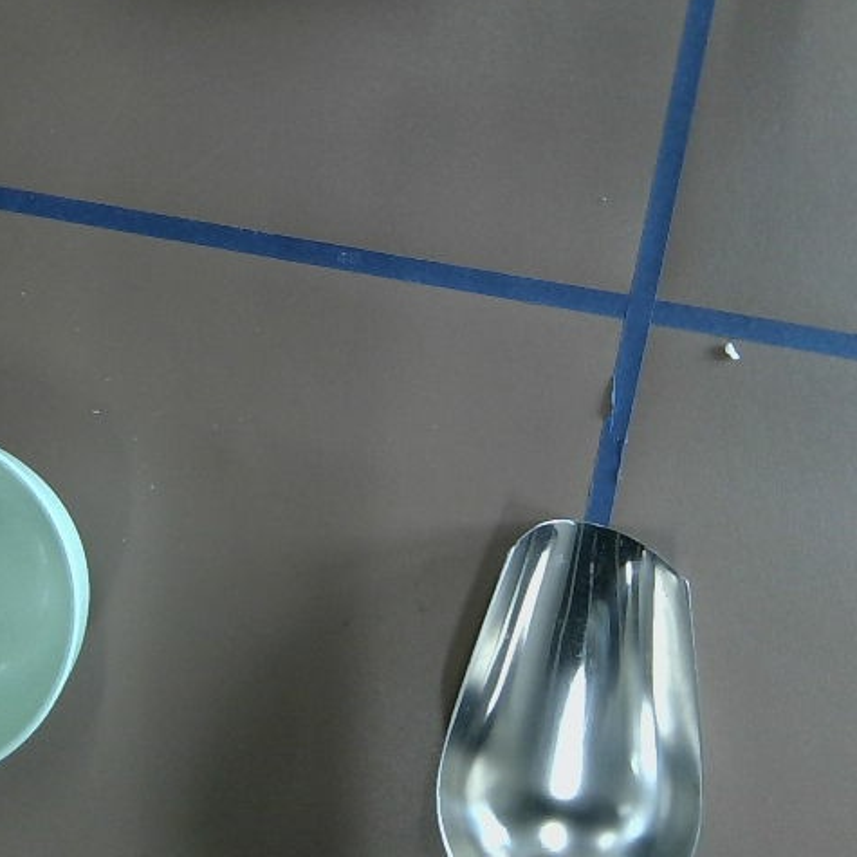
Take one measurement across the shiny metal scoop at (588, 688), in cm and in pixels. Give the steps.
Real span: about 9.1 cm
Edge pixels: (460, 688), (695, 688)
Span in pixels = 695 - 460 = 235 px
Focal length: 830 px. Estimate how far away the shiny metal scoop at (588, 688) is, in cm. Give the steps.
Depth = focal length * real span / span in pixels = 830 * 9.1 / 235 = 32.1 cm
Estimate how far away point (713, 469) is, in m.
0.338
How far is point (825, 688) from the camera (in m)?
0.336
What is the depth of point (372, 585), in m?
0.350
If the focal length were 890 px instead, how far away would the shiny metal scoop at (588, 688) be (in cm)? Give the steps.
Depth = focal length * real span / span in pixels = 890 * 9.1 / 235 = 34.5 cm
